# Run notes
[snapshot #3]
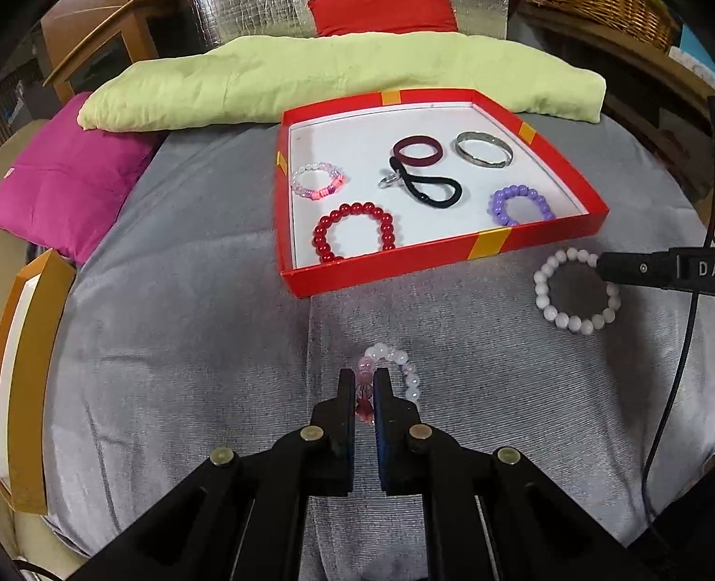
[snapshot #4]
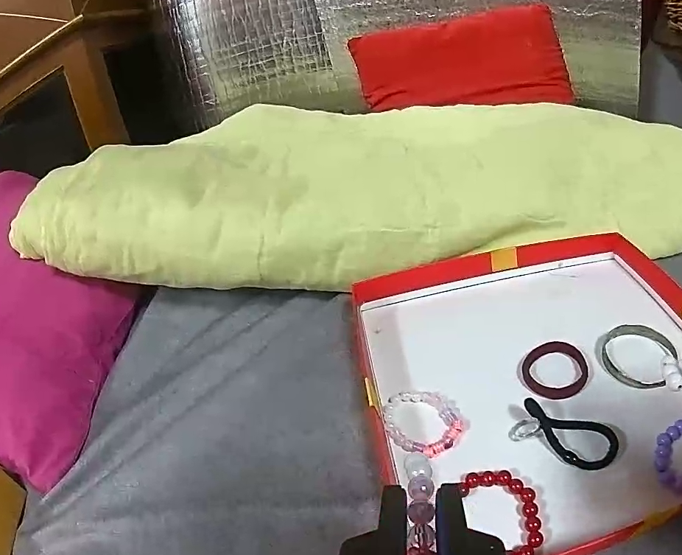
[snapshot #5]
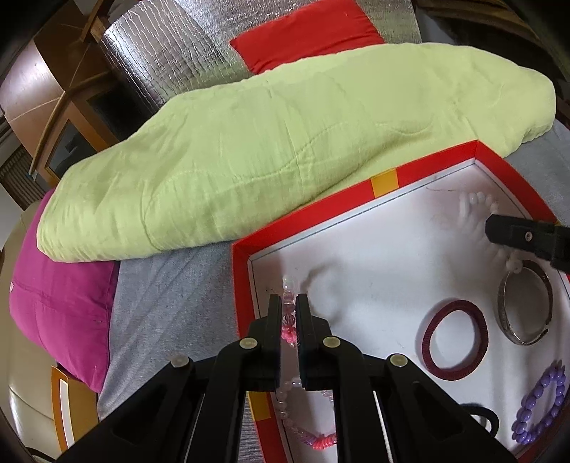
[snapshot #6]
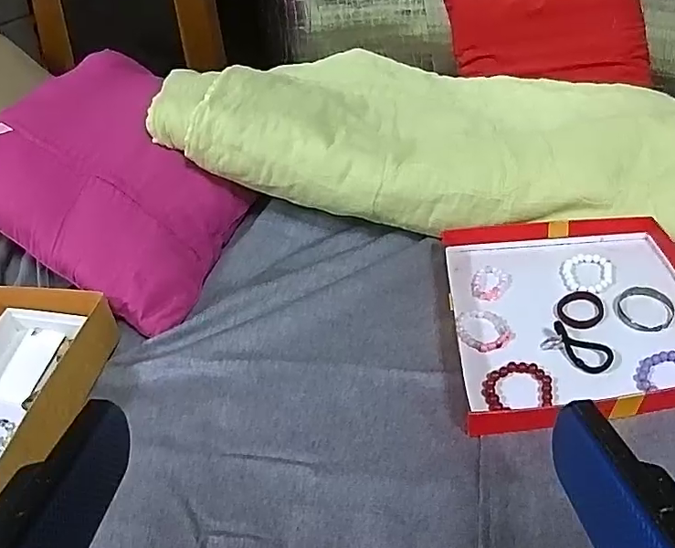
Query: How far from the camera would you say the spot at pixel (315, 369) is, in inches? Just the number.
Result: 20.3
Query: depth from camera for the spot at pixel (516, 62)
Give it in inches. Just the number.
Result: 39.7
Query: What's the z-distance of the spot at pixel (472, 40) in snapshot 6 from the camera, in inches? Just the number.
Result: 40.9
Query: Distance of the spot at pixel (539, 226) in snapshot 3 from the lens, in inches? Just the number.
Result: 6.6
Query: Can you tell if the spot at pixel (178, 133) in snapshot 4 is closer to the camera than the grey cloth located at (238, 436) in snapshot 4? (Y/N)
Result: N.
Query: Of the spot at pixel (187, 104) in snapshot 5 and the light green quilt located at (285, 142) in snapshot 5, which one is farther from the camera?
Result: spot at pixel (187, 104) in snapshot 5
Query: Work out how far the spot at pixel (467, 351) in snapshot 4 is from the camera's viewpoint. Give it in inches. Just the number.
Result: 13.0
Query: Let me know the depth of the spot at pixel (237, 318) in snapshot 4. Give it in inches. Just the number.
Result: 17.1
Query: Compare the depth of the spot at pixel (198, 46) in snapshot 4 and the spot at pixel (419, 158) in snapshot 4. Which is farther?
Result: spot at pixel (198, 46) in snapshot 4
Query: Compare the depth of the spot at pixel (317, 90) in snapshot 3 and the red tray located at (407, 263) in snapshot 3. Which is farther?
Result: spot at pixel (317, 90) in snapshot 3
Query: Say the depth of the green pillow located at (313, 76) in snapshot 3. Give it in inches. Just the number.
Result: 11.5
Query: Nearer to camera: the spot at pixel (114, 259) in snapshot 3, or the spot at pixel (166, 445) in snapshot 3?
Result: spot at pixel (166, 445) in snapshot 3
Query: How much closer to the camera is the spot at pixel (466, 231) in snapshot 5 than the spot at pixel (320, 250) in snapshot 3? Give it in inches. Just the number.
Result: 2.8
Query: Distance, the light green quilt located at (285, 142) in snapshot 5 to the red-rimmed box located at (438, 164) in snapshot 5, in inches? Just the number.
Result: 5.5
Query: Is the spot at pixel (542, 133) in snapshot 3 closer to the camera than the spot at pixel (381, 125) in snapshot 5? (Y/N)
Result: N.
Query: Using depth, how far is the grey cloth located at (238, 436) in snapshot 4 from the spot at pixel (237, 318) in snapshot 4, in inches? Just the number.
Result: 5.7
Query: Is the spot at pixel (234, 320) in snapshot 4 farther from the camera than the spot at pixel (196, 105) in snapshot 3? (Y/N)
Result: Y.
